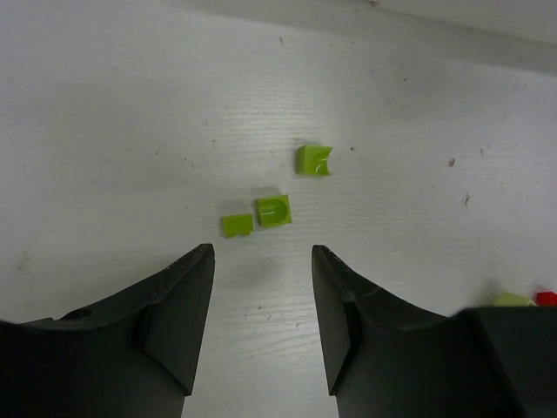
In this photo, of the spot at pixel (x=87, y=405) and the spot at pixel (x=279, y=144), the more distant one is the spot at pixel (x=279, y=144).
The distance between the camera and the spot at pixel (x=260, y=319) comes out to 19 centimetres.
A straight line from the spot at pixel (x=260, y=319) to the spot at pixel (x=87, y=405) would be 14 centimetres long.
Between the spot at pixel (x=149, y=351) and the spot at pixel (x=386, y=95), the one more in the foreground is the spot at pixel (x=149, y=351).
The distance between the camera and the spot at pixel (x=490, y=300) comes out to 23 centimetres.
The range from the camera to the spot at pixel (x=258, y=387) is 20 centimetres.
